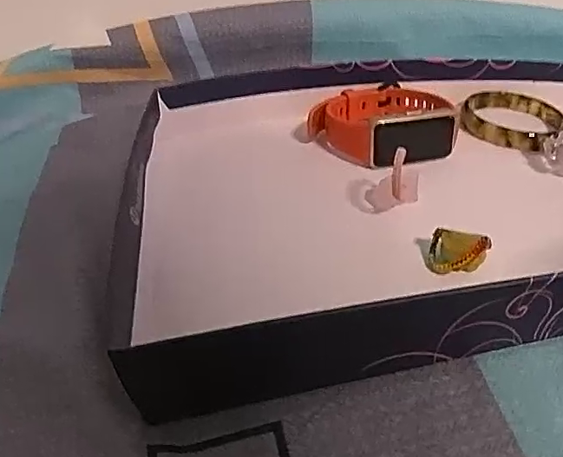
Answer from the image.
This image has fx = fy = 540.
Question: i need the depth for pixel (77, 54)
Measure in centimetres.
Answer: Around 35.1cm.

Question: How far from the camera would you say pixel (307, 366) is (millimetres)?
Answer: Around 142mm.

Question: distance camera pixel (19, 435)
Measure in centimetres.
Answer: Around 14.8cm.

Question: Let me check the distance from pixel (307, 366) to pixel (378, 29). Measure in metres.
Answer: Around 0.296m.

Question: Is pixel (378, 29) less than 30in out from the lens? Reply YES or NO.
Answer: YES.

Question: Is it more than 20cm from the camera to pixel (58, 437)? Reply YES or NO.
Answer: NO.

